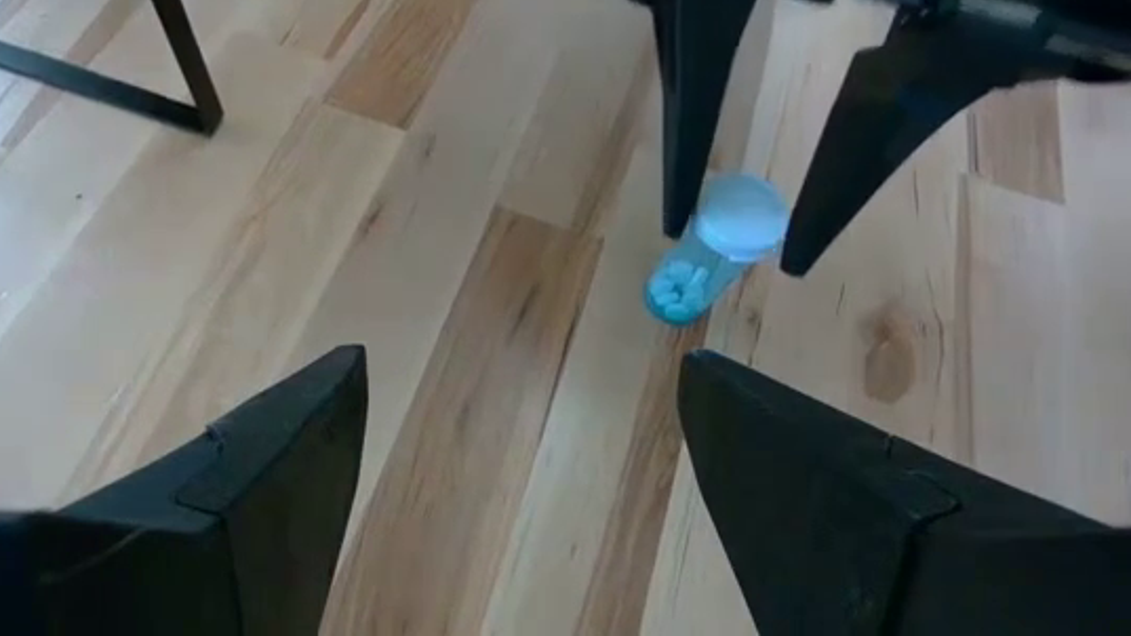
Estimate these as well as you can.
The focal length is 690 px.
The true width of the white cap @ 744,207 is 0.9 in.
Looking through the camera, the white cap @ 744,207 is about 7.6 in away.
